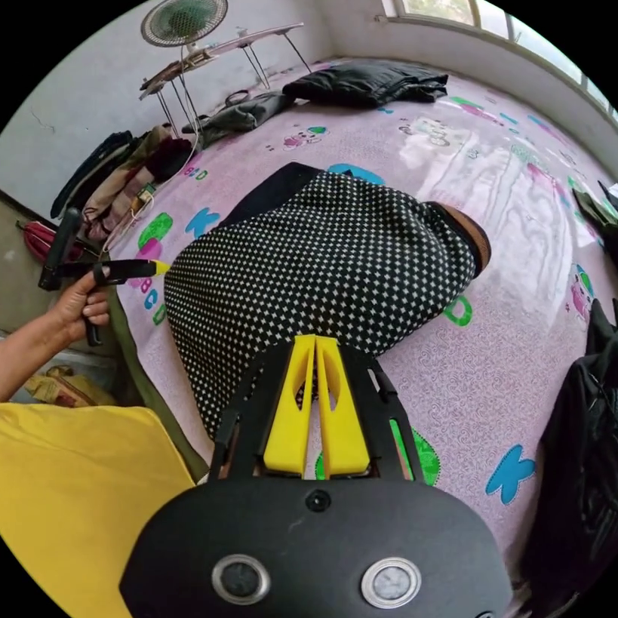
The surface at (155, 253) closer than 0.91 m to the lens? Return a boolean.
true
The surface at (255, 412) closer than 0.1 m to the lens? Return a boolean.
true
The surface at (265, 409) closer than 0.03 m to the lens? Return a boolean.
false
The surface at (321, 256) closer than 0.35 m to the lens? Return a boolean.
true
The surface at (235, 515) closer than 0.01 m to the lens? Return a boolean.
false
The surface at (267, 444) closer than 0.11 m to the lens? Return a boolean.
true
